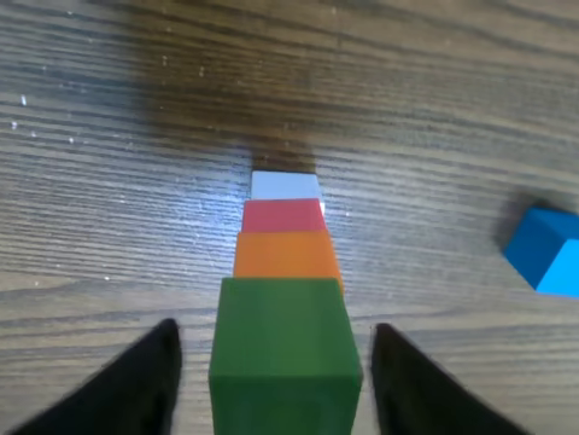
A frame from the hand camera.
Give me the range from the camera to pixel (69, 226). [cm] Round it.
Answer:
16 centimeters, roughly.
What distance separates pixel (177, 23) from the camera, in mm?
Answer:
Estimated at 131 millimeters.
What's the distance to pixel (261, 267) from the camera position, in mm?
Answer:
Pixel (261, 267) sits about 97 millimeters away.
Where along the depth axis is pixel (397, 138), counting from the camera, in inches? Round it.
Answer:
Roughly 6 inches from the viewpoint.
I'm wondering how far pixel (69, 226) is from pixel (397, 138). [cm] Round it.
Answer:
About 14 centimeters apart.
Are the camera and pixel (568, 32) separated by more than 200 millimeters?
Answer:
No.
